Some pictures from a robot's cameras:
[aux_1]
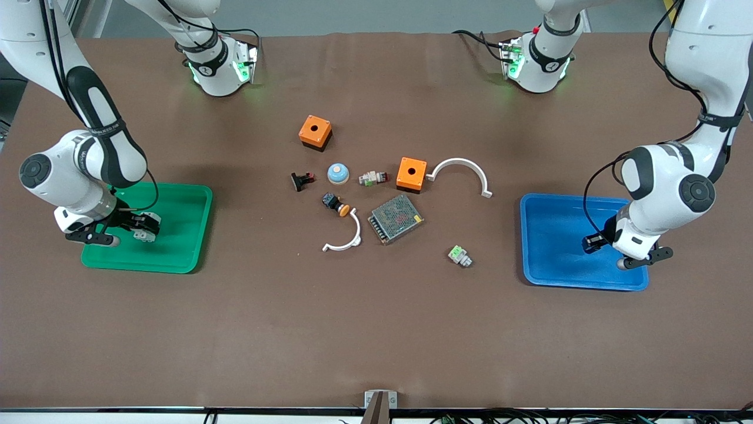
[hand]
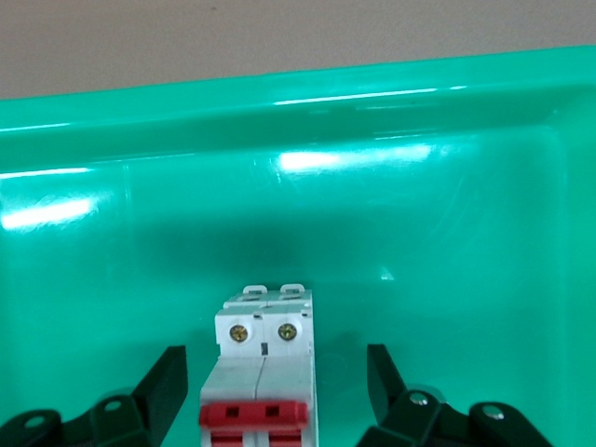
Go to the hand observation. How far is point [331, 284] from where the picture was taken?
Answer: Approx. 172 mm.
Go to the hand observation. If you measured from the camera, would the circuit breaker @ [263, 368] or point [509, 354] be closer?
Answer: The circuit breaker @ [263, 368].
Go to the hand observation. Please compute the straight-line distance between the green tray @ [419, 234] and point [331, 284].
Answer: Approx. 48 mm.
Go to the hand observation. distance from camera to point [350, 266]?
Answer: Approx. 171 mm.
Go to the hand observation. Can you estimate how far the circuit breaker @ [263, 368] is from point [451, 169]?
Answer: Approx. 118 mm.
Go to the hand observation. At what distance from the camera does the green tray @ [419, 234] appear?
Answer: Approx. 169 mm.
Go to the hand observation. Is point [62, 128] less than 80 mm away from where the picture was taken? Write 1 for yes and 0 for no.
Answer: 0
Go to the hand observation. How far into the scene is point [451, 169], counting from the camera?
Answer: Approx. 165 mm.
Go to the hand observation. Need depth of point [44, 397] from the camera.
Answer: Approx. 183 mm.
